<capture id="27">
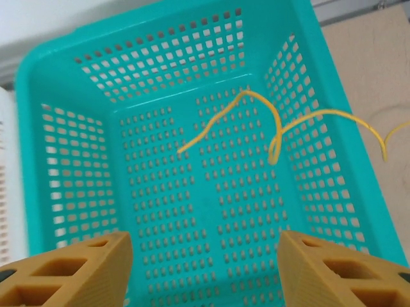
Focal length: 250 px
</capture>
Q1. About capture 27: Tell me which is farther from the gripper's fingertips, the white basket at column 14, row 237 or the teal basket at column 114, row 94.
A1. the teal basket

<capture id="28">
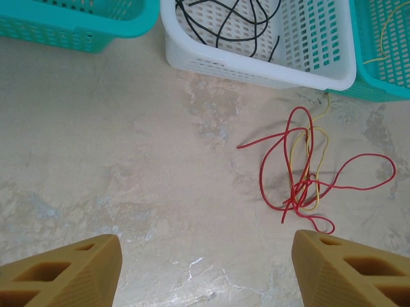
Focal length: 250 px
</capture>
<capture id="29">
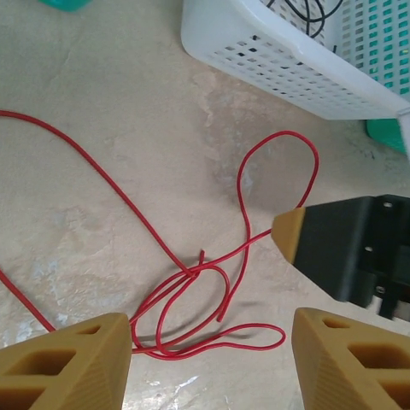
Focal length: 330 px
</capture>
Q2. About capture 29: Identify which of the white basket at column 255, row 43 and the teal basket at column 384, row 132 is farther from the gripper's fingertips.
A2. the teal basket

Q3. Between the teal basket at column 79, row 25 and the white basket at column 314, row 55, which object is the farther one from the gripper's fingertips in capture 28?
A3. the white basket

